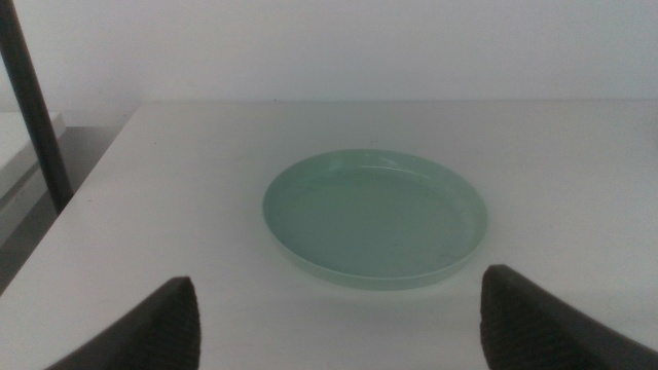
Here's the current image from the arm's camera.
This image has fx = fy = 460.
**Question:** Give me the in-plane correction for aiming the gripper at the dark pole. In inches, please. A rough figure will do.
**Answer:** 10 inches left, then 1 inch up

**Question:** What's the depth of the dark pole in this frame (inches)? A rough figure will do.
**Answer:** Roughly 14 inches

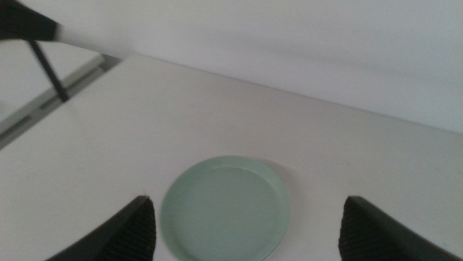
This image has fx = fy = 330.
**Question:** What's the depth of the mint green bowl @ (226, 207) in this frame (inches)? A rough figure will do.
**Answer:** Roughly 19 inches

